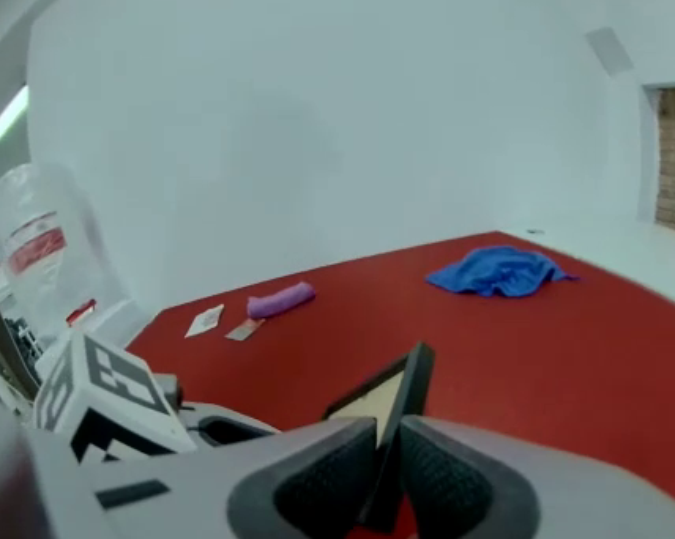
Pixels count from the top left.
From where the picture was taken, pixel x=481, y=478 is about 42 mm away.
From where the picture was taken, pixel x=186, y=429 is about 149 mm away.
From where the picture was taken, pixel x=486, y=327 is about 296 mm away.
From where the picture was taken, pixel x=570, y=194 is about 696 mm away.
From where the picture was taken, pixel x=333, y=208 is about 702 mm away.
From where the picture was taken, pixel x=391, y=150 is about 659 mm away.
